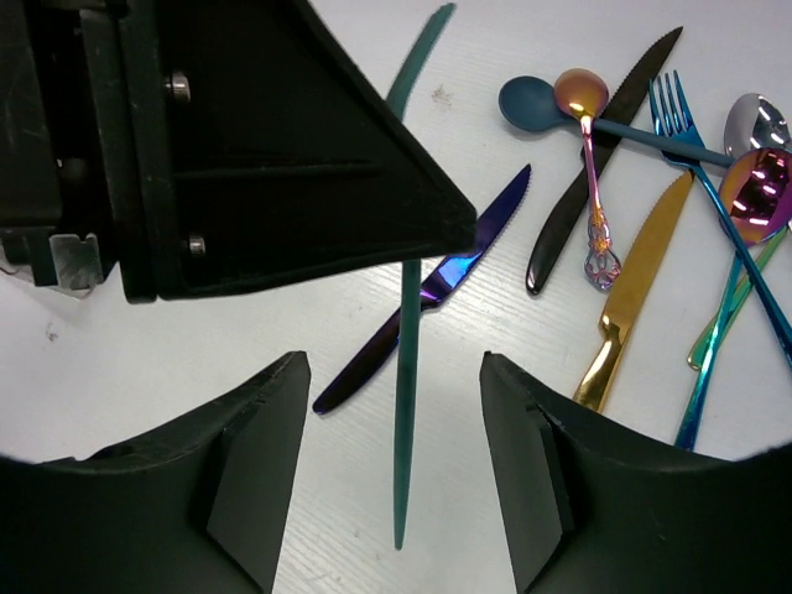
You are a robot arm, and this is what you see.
After a 3.2 inches push forward along its pointing axis, is the end effector still shy of the gold knife near <634, 284>? Answer in JSON.
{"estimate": true}
find the forward offset of the blue fork near <675, 124> from the fingertips along the tool axis
(Unit: inches) Roughly is fine. Answer in JSON.
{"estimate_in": 8}
Does the blue fork near <675, 124> lie left or right of the jaws? Answer in JSON.
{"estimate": "right"}
How much do the fingers need to go left or right to get in line with the gold knife near <634, 284>? (Unit: inches) Roughly is fine. Answer in JSON. Use signs: + is right.
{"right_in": 6}
Advance the TCP 20 inches along its approach direction: would it remain short of the iridescent pink spoon near <582, 92>? Answer in JSON.
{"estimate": false}
